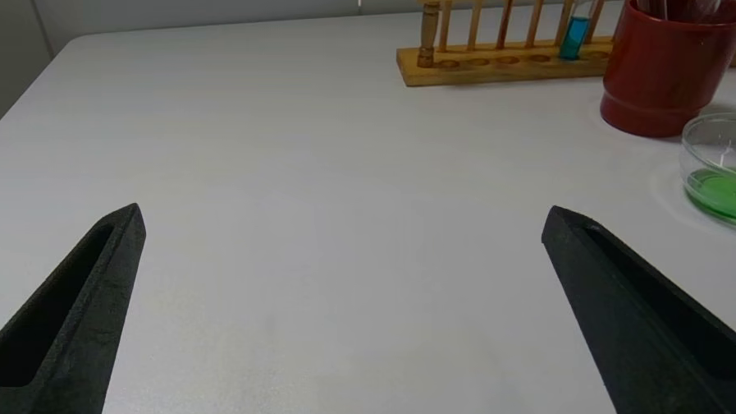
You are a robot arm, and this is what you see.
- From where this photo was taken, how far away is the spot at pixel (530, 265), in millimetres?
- Close to 344 mm.
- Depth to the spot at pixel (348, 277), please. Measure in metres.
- That's 0.334 m.
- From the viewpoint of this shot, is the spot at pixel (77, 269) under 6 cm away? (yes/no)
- No.
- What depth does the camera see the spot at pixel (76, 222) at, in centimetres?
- Its depth is about 37.6 cm.
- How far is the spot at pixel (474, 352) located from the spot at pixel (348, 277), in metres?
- Straight line: 0.090 m.
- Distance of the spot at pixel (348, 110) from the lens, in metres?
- Roughly 0.513 m from the viewpoint.
